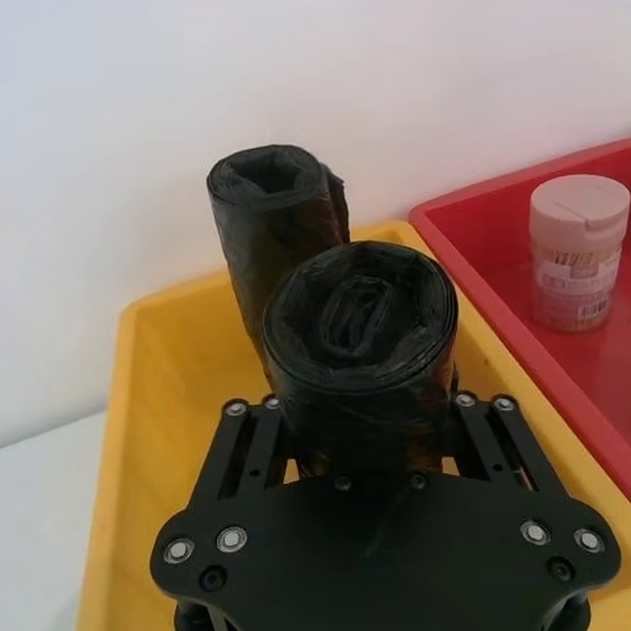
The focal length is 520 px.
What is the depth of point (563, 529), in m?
0.10
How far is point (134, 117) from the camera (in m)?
0.26
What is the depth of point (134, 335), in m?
0.29
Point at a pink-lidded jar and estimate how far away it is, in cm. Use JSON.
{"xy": [579, 210], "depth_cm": 27.0}
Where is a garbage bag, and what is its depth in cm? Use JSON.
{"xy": [280, 213], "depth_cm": 17.0}
